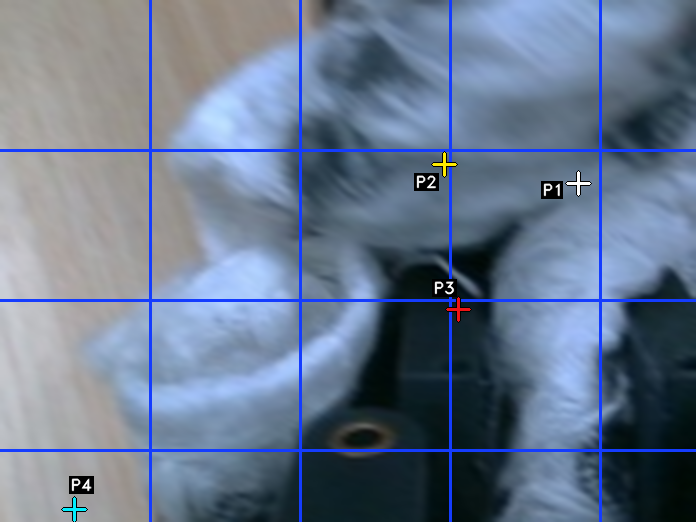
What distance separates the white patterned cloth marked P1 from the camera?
3.4 in
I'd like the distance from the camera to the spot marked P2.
3.3 in
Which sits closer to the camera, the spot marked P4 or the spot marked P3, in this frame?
the spot marked P3
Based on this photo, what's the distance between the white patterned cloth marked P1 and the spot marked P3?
0.8 in
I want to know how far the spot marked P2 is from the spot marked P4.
2.5 in
